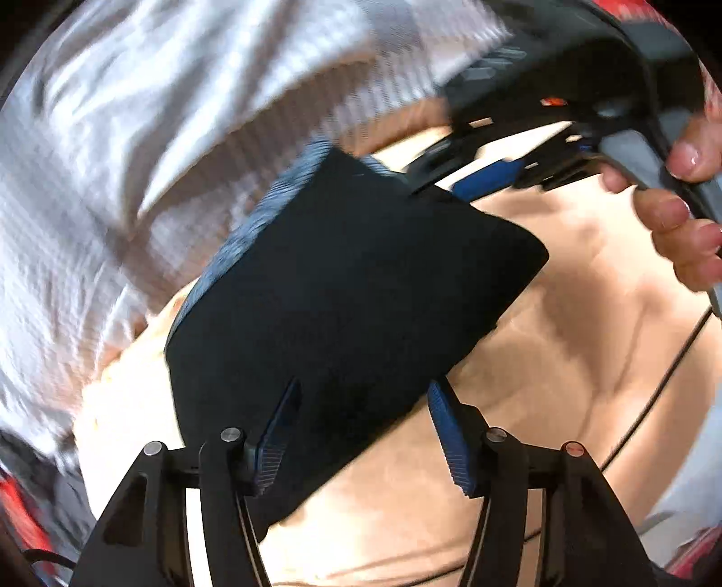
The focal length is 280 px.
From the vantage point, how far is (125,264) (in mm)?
218

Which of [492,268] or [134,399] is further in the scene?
[134,399]

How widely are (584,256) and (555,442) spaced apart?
4.20 inches

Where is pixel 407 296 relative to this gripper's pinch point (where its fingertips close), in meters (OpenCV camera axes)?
(0.026, -0.040, 0.018)

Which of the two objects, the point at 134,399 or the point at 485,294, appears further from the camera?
the point at 134,399

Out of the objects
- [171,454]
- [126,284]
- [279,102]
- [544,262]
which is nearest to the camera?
[171,454]

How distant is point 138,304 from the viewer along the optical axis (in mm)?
261

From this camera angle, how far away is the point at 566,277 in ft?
0.405

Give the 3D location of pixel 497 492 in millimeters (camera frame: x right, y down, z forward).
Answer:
(34, 46, 51)

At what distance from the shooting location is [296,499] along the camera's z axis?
13.0 cm

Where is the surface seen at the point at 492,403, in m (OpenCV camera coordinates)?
(0.066, 0.047, 0.119)

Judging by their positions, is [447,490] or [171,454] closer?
[171,454]

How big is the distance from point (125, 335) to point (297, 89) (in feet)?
1.157

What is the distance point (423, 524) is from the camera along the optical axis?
0.108 metres

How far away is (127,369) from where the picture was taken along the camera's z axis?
27.5 cm

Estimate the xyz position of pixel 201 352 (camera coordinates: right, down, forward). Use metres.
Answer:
(-0.124, 0.036, 0.194)

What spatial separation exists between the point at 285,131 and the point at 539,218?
0.677ft

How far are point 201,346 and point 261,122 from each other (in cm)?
18.7

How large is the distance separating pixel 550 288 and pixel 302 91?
0.221 meters

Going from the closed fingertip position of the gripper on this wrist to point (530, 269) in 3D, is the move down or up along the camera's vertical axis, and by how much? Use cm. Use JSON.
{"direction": "up", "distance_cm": 5.5}

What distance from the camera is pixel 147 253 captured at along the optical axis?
0.750 feet

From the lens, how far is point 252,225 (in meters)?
0.209

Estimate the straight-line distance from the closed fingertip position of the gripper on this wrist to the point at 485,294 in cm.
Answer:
7.9

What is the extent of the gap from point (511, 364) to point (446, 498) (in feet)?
0.247

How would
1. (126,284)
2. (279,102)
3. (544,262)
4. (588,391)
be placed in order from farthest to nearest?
(126,284) → (279,102) → (544,262) → (588,391)

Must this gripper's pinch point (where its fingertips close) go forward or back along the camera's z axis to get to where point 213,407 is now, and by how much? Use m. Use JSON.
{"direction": "forward", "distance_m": 0.044}

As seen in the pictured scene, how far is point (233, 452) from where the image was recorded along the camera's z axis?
2.70 inches
